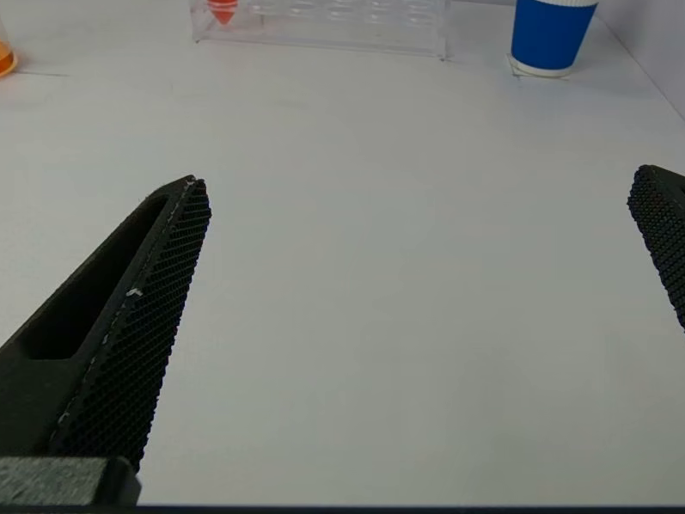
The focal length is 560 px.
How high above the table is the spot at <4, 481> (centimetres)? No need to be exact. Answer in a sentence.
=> Its height is 15 cm.
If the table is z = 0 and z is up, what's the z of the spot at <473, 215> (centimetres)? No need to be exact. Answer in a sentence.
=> Its height is 0 cm.
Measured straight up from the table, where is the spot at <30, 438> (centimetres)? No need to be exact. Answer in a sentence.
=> Its height is 15 cm.
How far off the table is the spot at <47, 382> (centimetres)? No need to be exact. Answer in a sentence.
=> It's 15 cm up.
